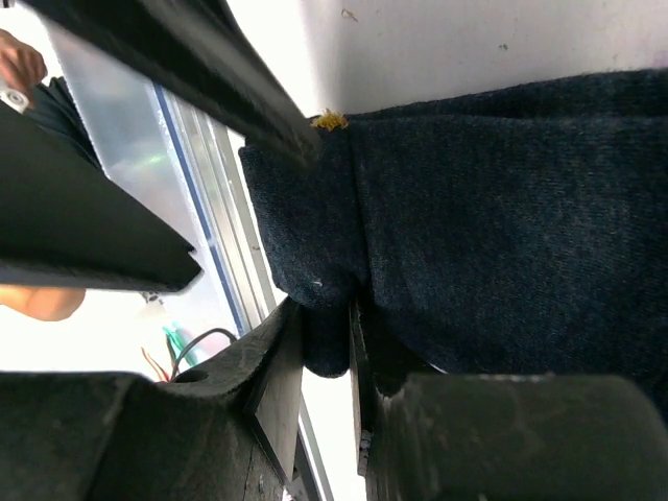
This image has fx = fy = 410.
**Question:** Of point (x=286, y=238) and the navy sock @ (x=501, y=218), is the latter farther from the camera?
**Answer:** Nope

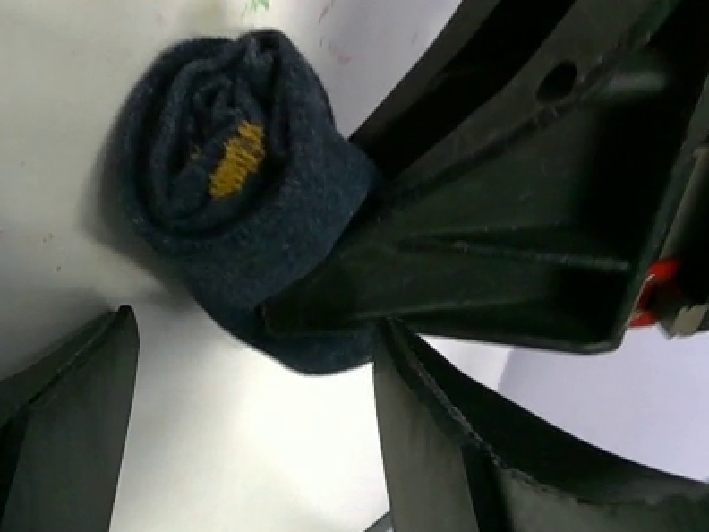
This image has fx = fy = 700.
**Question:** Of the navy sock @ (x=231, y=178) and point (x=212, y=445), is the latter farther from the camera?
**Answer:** Yep

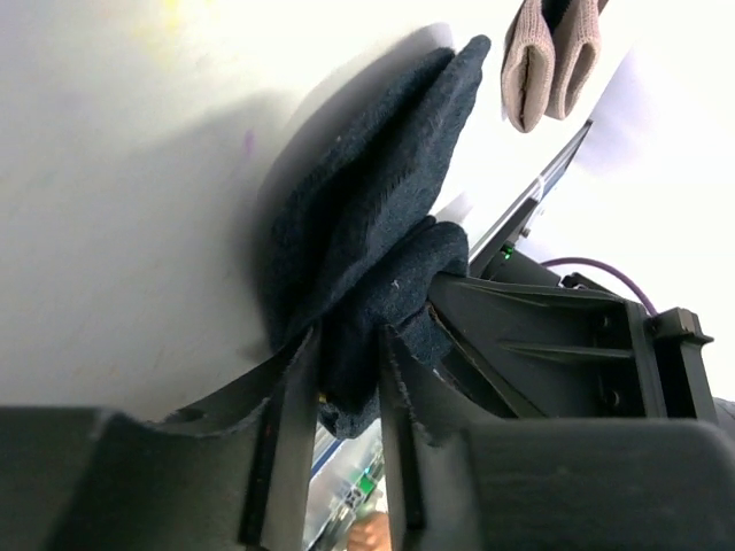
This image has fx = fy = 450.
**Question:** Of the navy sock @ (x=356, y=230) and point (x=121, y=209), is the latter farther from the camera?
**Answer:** Nope

